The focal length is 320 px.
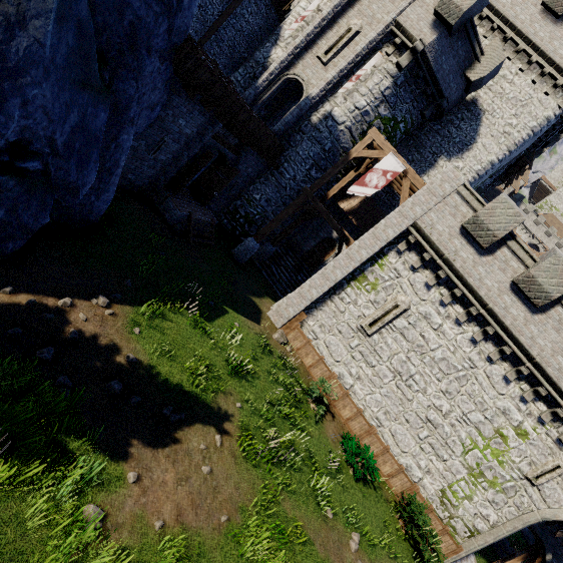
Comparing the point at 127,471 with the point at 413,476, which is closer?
the point at 127,471

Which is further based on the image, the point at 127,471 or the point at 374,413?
the point at 374,413

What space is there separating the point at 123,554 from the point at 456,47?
2239 centimetres

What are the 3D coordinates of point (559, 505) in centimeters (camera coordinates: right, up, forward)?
(1132, -907, 1282)

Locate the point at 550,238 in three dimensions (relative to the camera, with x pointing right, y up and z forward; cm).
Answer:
(5409, 864, 6152)

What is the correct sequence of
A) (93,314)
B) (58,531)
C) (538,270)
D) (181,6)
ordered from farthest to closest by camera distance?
(538,270) → (181,6) → (93,314) → (58,531)

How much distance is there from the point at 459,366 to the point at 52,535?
14.3m

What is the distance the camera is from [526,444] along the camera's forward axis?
1313 cm

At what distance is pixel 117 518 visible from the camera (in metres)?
5.95

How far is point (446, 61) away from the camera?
15876 mm

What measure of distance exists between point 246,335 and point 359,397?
6492 mm

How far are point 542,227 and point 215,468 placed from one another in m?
78.0

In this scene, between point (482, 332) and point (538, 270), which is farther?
point (482, 332)

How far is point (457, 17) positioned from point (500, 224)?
34.2ft

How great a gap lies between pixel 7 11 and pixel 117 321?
6284mm

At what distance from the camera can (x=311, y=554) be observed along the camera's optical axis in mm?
8813

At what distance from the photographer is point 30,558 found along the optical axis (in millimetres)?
4743

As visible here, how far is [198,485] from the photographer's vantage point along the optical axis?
7.58 meters

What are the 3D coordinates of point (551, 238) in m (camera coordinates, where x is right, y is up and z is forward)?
(54.24, 8.63, 61.45)

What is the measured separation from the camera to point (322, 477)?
37.5 feet

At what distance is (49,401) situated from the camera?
632 centimetres

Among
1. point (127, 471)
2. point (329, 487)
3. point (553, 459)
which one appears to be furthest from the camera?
point (553, 459)

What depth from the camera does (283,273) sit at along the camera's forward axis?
20.8 meters
